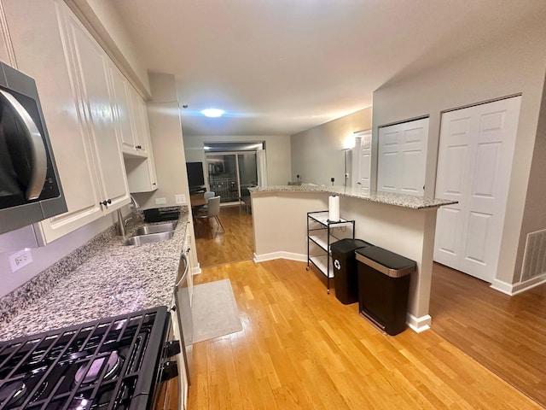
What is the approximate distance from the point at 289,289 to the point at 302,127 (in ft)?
16.5

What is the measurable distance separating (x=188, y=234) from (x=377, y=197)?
2.06m

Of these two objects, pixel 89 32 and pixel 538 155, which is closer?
pixel 89 32

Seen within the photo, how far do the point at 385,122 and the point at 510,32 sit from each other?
1.49 m

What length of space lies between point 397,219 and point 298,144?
19.1ft

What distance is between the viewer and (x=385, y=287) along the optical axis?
5.93 feet

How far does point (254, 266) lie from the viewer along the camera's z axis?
322 centimetres

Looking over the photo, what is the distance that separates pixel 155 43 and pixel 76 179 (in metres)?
1.65

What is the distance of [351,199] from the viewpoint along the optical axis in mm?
2586

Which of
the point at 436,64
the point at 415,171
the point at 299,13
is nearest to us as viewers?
the point at 299,13

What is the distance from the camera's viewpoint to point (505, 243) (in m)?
2.29

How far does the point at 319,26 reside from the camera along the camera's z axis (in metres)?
1.81

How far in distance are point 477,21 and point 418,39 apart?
41cm

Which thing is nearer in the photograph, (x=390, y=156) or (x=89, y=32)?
(x=89, y=32)

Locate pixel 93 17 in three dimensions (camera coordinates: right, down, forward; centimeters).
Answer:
(-97, -102, 121)

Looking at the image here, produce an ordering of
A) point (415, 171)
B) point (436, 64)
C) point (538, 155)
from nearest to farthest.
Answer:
point (538, 155)
point (436, 64)
point (415, 171)

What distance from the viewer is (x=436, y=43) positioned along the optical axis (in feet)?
6.96

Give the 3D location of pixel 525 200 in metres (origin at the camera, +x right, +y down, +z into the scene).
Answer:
(2.39, -0.04, 2.12)

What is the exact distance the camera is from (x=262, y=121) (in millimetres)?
5348

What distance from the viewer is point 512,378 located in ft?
4.72

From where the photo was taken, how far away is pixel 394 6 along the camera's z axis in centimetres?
161

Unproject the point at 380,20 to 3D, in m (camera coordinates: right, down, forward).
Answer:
(0.84, -1.45, 1.75)

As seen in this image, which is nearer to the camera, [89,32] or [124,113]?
[89,32]
